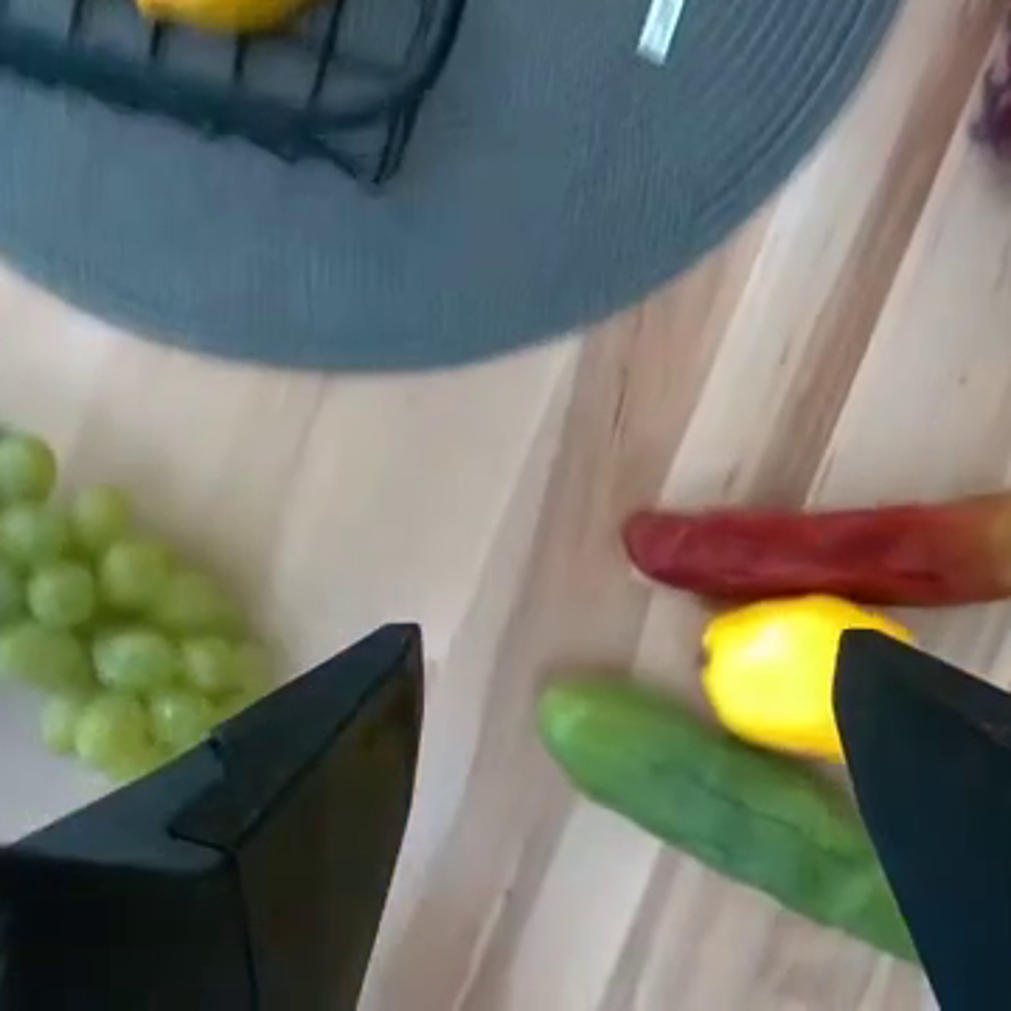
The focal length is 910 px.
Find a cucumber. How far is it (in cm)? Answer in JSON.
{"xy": [714, 810], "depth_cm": 26.4}
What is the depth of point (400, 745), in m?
0.094
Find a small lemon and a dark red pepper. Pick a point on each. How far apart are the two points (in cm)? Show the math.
Small lemon: pixel (787, 675), depth ≈ 25.5 cm
Dark red pepper: pixel (855, 549), depth ≈ 26.5 cm
Gap in the image plane ≈ 4.1 cm
Depth gap = 26.5 - 25.5 = 1.0 cm
Total distance = sqrt(gap in the image plane^2 + depth gap^2) = sqrt(4.1^2 + 1.0^2) = 4.2 cm
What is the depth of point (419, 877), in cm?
29.8
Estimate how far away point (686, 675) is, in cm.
29.7
